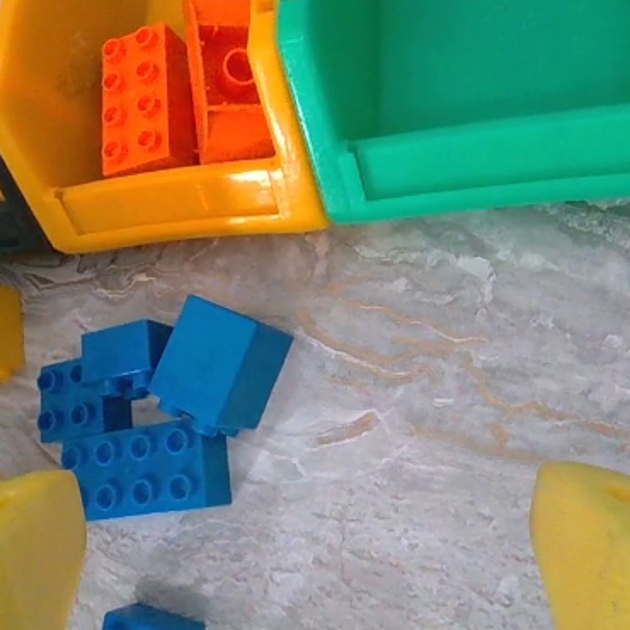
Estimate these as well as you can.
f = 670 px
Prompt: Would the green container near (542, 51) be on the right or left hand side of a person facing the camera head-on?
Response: left

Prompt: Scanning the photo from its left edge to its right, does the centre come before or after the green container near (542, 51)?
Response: before

